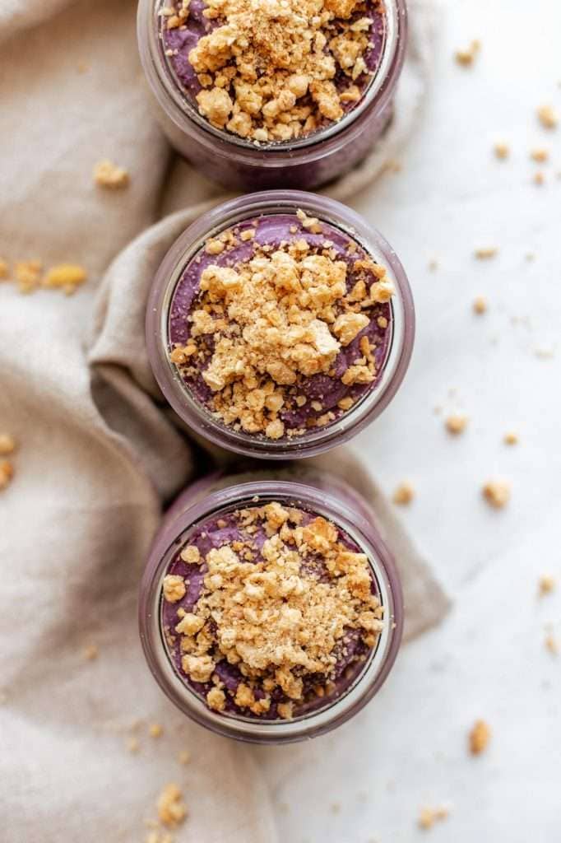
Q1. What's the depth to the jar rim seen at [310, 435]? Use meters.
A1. About 0.420 meters.

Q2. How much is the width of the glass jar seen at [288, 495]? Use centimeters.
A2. About 7.9 centimeters.

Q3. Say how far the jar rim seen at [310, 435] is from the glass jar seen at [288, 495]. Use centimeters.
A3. About 2.1 centimeters.

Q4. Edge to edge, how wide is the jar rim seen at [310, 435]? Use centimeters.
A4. About 8.0 centimeters.

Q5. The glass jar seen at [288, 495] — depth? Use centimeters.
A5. About 42.8 centimeters.

